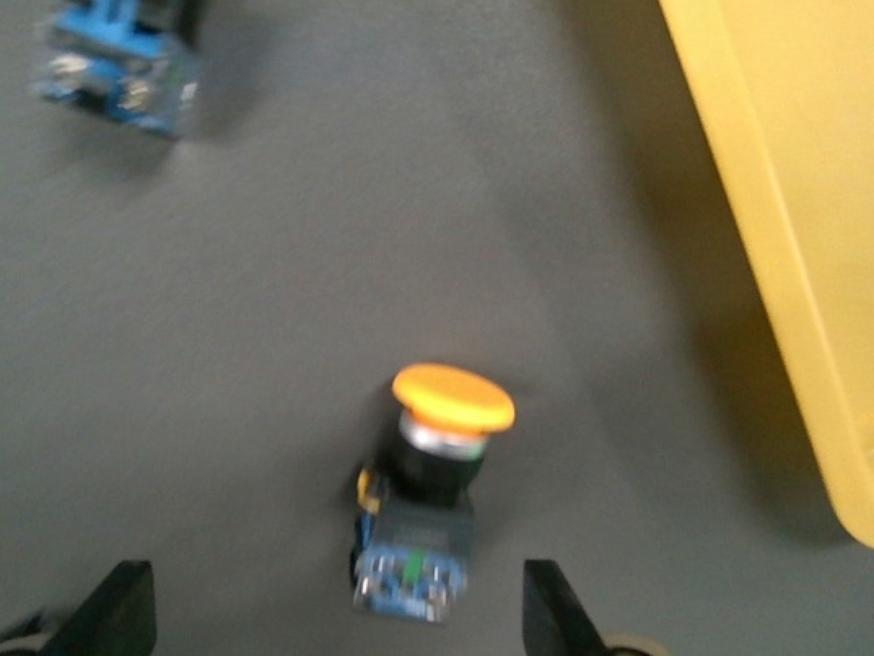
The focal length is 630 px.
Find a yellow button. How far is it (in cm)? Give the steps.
Location: (451, 399)
Opposite edges: (392, 385), (514, 415)
Size in the image = √((514 − 392)² + (415 − 385)²) = 126 px
Real size ≈ 3.9 cm
Distance = focal length × real size ÷ size in the image = 630 × 3.9 ÷ 126 = 19.5 cm
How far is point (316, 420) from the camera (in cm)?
21.8
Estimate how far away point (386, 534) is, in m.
0.20
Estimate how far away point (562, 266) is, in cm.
21.2
